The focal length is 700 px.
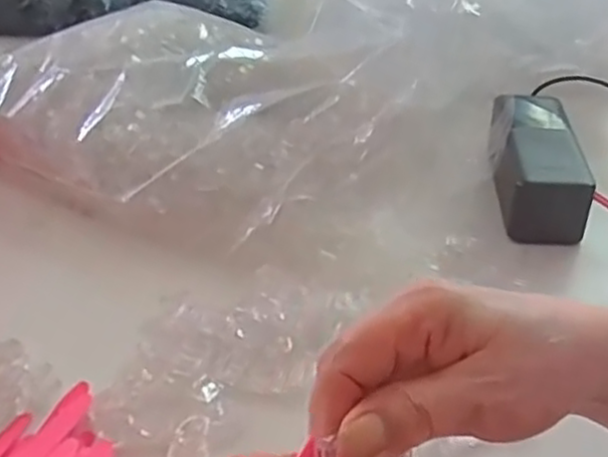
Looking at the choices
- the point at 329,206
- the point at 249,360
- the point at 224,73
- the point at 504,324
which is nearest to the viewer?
the point at 504,324

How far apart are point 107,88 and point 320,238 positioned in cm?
21.1

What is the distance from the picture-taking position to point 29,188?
0.535 m

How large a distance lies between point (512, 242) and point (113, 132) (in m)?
0.284

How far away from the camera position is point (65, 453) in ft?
1.131

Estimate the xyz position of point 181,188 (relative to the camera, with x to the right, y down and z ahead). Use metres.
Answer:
(-0.078, -0.027, 0.483)

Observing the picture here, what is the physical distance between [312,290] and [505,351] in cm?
19.4

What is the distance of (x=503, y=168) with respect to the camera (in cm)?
48.3

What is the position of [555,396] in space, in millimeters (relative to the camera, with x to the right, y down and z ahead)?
(90, 60, 244)

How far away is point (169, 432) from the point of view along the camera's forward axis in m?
0.365

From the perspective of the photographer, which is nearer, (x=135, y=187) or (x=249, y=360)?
(x=249, y=360)

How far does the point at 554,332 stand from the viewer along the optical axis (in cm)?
24.6

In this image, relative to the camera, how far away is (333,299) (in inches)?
16.52

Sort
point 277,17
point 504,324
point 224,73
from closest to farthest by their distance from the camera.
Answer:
point 504,324 → point 224,73 → point 277,17

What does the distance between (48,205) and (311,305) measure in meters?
0.216

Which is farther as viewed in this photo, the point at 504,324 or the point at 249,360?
the point at 249,360

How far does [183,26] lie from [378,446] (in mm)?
471

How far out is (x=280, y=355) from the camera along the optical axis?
393mm

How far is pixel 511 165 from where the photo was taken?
0.471 m

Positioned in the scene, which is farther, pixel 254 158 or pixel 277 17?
pixel 277 17

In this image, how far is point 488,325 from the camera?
0.800 feet

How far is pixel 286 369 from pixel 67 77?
287mm

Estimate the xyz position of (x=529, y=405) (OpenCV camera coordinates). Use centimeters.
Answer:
(7.8, 6.2, 23.9)
